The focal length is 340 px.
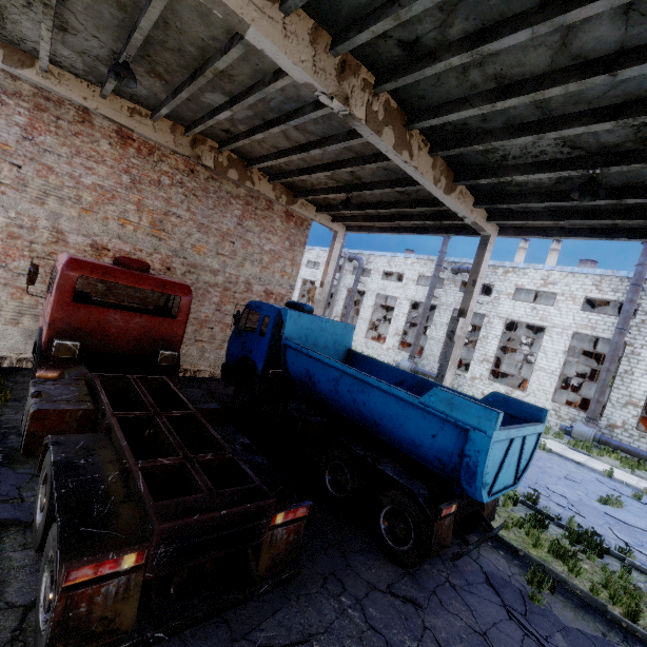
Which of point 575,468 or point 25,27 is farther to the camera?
point 575,468

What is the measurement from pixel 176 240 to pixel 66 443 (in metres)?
8.90

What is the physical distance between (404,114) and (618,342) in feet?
73.1

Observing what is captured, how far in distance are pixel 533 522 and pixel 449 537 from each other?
3.77 m

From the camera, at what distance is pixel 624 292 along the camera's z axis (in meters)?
22.1

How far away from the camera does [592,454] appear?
748 inches

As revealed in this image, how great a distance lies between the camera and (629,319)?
2083cm

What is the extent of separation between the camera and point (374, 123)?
6534mm

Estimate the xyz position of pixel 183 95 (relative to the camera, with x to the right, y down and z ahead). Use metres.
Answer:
(-3.33, -5.43, 8.05)

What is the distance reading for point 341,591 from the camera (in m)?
5.11

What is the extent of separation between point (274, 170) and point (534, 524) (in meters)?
13.4

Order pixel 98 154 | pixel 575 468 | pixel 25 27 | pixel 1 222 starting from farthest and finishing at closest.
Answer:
pixel 575 468 > pixel 98 154 > pixel 1 222 > pixel 25 27

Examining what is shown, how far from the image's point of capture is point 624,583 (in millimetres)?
6878

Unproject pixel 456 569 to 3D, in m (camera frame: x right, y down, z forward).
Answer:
(2.51, 4.64, 6.34)

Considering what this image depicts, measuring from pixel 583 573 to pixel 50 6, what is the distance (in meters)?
14.9

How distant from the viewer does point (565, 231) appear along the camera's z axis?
31.3 feet

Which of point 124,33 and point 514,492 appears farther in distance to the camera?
point 514,492

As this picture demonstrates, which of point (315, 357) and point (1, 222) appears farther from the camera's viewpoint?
point (1, 222)

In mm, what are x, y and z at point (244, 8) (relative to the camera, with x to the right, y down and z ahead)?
(-1067, -4271, 4608)

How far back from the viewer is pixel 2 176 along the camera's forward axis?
883cm

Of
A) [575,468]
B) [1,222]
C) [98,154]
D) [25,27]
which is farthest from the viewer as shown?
[575,468]

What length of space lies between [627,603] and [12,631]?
31.9 feet

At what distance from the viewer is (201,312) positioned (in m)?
13.1
